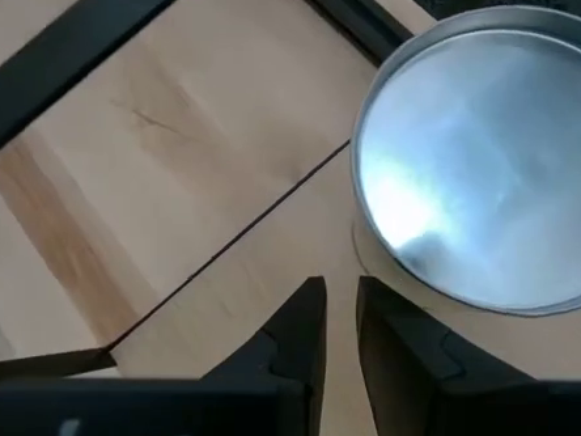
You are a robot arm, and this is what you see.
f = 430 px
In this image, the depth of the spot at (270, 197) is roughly 244 mm.
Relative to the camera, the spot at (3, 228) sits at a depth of 266 mm.
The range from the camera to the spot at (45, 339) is 246 mm.
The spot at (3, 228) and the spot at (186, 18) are 177 mm apart.
